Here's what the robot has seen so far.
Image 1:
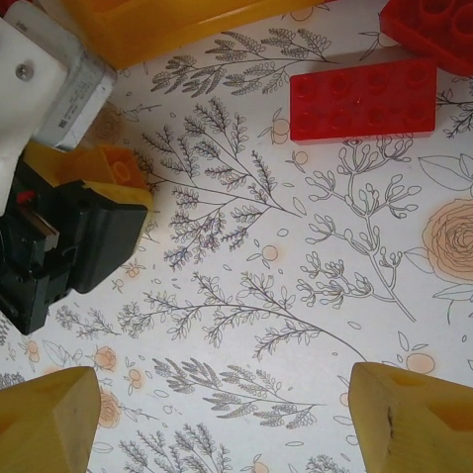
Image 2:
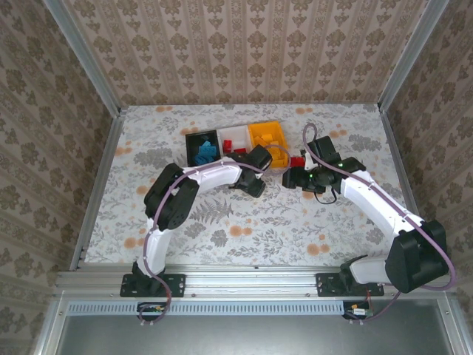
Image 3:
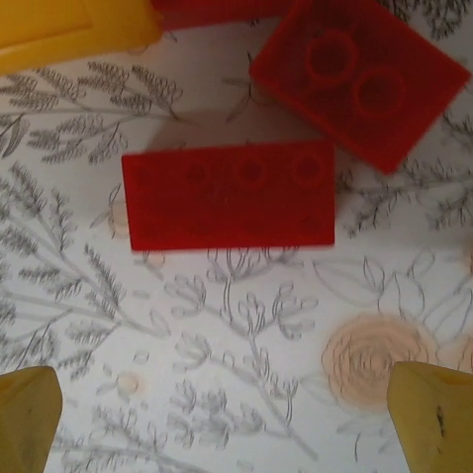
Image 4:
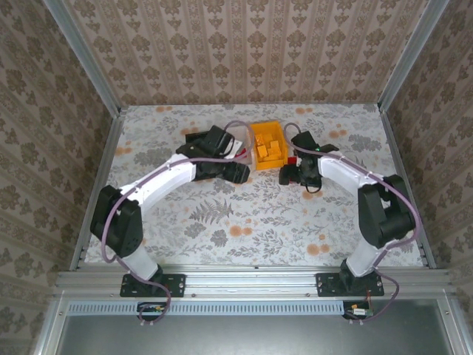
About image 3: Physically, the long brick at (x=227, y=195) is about 0.063 meters in length.
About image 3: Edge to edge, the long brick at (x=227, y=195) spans 0.031 meters.
